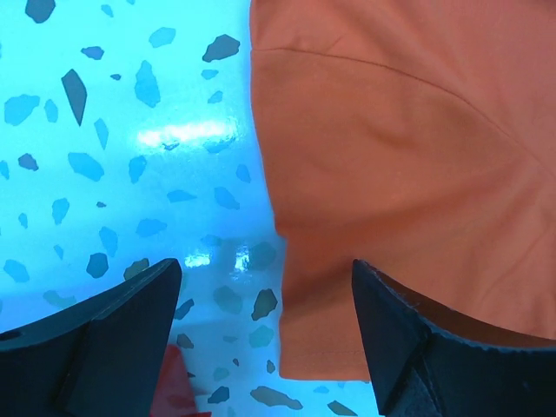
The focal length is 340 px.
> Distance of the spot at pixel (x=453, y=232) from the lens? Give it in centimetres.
Approximately 17.3 centimetres.
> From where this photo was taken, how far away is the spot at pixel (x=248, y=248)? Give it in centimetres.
Looks like 18.2 centimetres.
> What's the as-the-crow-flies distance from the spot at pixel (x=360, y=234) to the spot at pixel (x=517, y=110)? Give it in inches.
Straight line: 3.7 inches.
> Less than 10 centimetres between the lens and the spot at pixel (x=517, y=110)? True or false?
False
